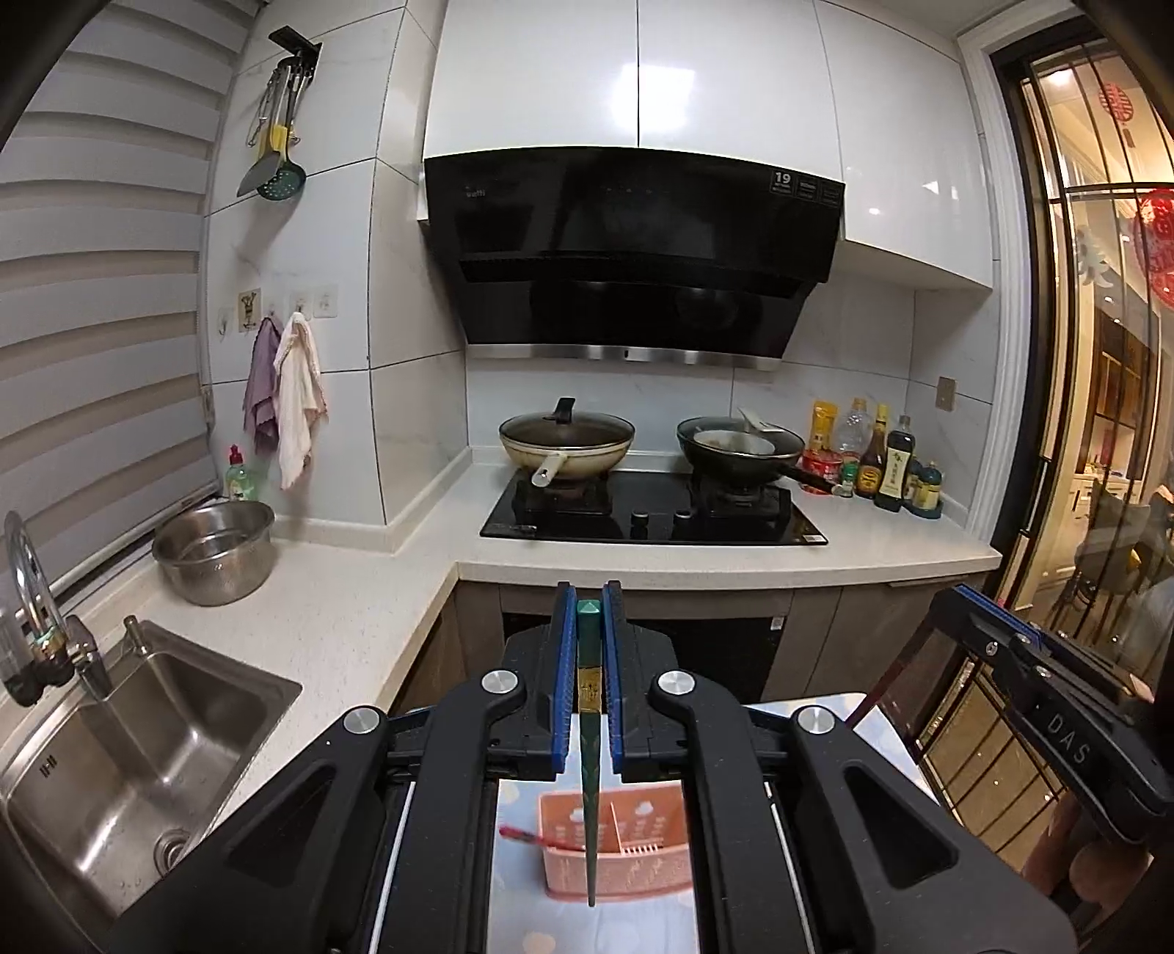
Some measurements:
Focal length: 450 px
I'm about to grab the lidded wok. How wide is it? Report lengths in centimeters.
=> 17.6 cm
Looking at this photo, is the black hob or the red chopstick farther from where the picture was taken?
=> The black hob
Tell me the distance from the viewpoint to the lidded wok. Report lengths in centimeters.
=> 99.0 cm
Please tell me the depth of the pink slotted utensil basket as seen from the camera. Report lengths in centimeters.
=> 24.9 cm
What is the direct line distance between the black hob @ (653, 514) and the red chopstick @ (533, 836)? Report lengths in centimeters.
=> 82.6 cm
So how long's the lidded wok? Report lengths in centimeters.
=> 29.4 cm
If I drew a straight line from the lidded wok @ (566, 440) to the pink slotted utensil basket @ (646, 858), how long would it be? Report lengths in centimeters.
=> 83.2 cm
